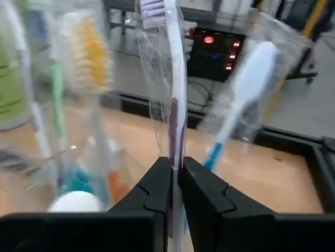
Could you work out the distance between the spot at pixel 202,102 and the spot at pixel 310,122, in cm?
I'd say 88.5 cm.
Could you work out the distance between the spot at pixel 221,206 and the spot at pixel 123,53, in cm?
I'd say 269.8 cm.
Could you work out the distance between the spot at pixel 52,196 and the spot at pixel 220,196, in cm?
I'd say 18.3 cm.
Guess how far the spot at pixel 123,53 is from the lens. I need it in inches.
Roughly 100.9 in from the viewpoint.
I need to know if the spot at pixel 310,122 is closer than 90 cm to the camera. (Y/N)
N
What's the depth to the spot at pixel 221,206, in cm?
Looks like 6.2 cm.
